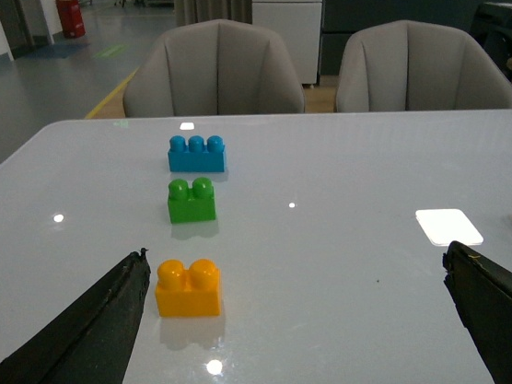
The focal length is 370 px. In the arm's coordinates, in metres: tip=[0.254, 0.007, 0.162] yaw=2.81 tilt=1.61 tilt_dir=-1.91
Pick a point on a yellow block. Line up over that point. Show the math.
Yellow block: at (189, 288)
Where the gripper would land: below the image
Gap right in the image ≈ -0.063 m
Gap up in the image ≈ 0.189 m
Image right, in the arm's axes = (cos(yaw), sin(yaw)) = (cos(2.81), sin(2.81)) = (-0.946, 0.326)
Image up, in the arm's axes = (-sin(yaw), cos(yaw)) = (-0.326, -0.946)
Move = gap right × image right + gap up × image up = -0.063 × (-0.946, 0.326) + 0.189 × (-0.326, -0.946) = (-0.002, -0.199) m
Goal = tip + move = (0.254, 0.007) + (-0.002, -0.199) = (0.252, -0.192) m
Distance to move = √((-0.002)² + (-0.199)²) = 0.199 m
Lined up to begin with (within 0.02 m)? 0.199 ≥ 0.02, so no
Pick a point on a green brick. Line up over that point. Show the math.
Green brick: at (191, 200)
Where the gripper would land: below the image
Gap right in the image ≈ -0.083 m
Gap up in the image ≈ 0.343 m
Image right, in the arm's axes = (cos(yaw), sin(yaw)) = (cos(2.81), sin(2.81)) = (-0.946, 0.326)
Image up, in the arm's axes = (-sin(yaw), cos(yaw)) = (-0.326, -0.946)
Move = gap right × image right + gap up × image up = -0.083 × (-0.946, 0.326) + 0.343 × (-0.326, -0.946) = (-0.033, -0.352) m
Goal = tip + move = (0.254, 0.007) + (-0.033, -0.352) = (0.221, -0.345) m
Distance to move = √((-0.033)² + (-0.352)²) = 0.354 m
Lined up to begin with (within 0.02 m)? 0.354 ≥ 0.02, so no
